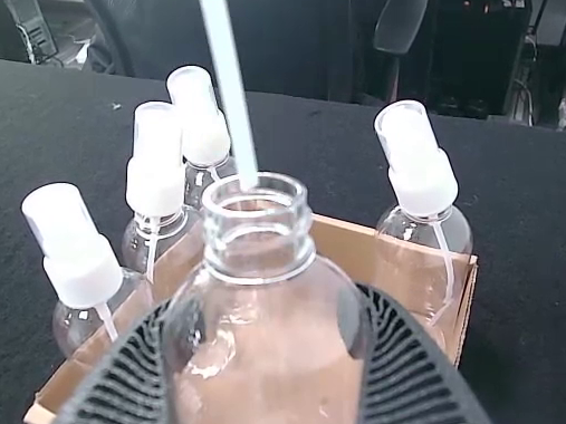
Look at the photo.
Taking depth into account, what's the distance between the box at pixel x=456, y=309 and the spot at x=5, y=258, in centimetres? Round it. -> Approximately 30 cm.
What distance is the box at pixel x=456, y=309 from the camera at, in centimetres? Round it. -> Estimated at 23 cm.
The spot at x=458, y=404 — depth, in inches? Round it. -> 3 in from the camera.
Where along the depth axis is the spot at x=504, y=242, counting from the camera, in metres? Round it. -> 0.31 m from the camera.
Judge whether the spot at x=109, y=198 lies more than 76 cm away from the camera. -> No
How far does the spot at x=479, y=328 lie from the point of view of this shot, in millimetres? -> That's 273 mm.
